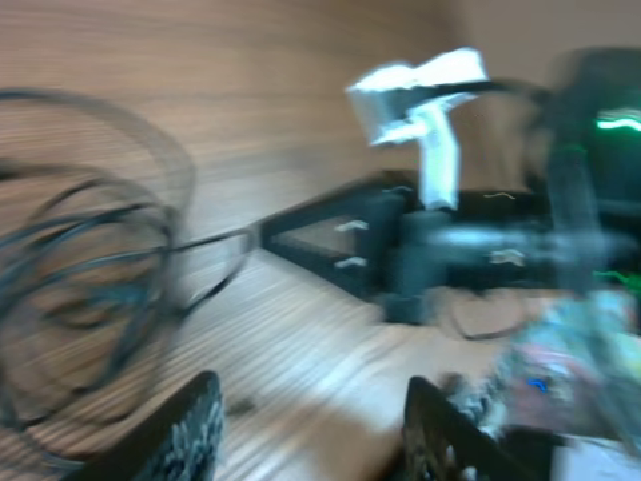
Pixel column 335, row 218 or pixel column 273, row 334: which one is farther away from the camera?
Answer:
Pixel column 273, row 334
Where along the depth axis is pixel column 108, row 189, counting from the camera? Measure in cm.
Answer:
29.1 centimeters
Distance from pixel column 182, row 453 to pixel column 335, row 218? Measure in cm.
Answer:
18.1 centimeters
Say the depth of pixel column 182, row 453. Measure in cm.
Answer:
6.9 centimeters
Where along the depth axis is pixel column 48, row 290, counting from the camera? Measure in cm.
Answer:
25.6 centimeters
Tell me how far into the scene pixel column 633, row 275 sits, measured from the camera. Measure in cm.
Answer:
21.6 centimeters
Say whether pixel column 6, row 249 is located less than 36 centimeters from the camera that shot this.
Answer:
Yes
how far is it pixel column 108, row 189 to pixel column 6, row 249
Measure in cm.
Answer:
7.2 centimeters
